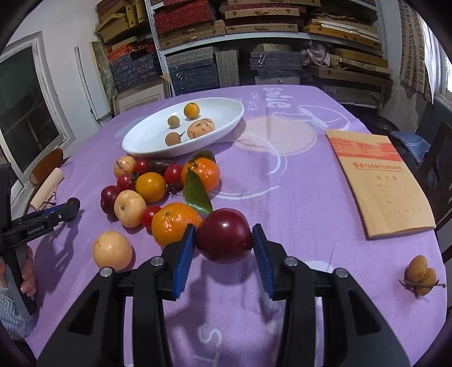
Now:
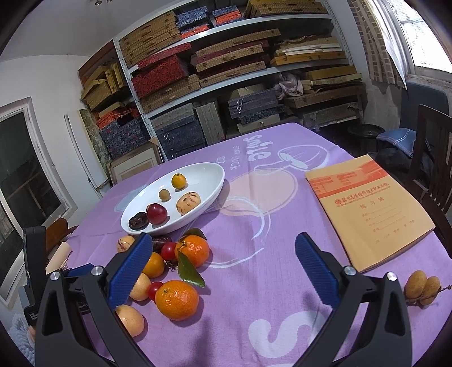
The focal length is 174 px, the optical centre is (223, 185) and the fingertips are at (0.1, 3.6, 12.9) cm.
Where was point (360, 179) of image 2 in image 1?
[377, 154]
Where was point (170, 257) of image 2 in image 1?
[174, 180]
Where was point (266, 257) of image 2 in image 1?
[281, 195]
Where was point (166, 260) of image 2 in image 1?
[169, 184]
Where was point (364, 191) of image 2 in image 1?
[380, 165]
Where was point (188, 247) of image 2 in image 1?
[199, 168]
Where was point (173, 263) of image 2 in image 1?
[176, 187]
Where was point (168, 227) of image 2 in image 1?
[175, 149]
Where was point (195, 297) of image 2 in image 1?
[200, 225]
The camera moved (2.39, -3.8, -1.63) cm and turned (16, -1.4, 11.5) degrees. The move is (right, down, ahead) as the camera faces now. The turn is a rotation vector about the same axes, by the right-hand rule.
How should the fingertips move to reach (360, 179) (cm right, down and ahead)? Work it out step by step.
In image 1: (377, 154)
Lens distortion: too large to triangulate
Depth ≈ 22.6 cm
Right of the camera ≈ 23.1 cm
Down from the camera ≈ -1.0 cm
Offset = (right, down, depth) − fingertips = (23.1, -1.0, 22.6) − (0.1, 3.6, 12.9) = (23.0, -4.6, 9.7) cm
Between the fingers? no
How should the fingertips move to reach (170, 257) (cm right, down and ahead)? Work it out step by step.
In image 1: (174, 180)
Lens distortion: too large to triangulate
Depth ≈ 22.1 cm
Right of the camera ≈ -7.4 cm
Down from the camera ≈ 10.0 cm
Offset = (right, down, depth) − fingertips = (-7.4, 10.0, 22.1) − (0.1, 3.6, 12.9) = (-7.5, 6.4, 9.2) cm
Between the fingers? no
